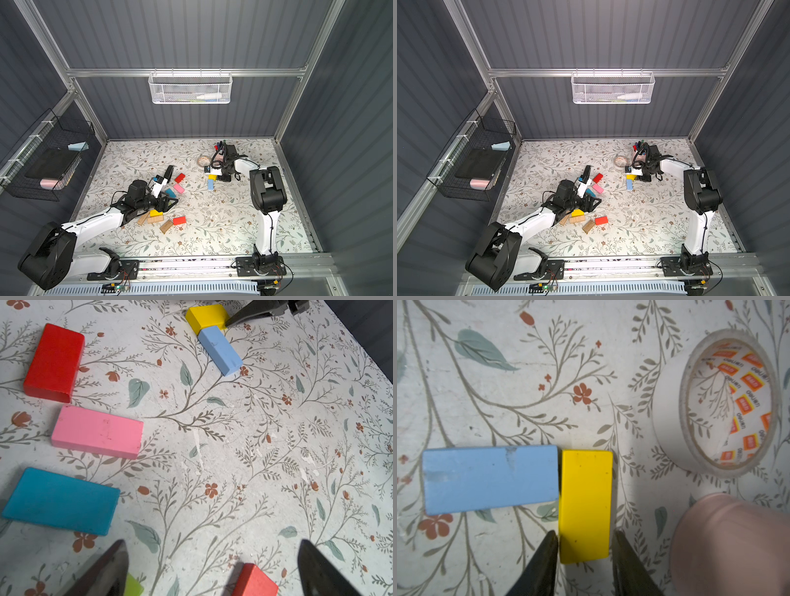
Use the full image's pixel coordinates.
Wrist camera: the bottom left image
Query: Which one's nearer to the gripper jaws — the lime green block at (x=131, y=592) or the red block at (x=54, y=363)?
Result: The lime green block.
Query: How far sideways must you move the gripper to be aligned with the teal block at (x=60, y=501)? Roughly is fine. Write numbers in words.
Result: Left ten centimetres.
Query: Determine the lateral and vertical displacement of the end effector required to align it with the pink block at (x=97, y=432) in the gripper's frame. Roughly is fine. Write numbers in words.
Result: Left nine centimetres; up one centimetre.
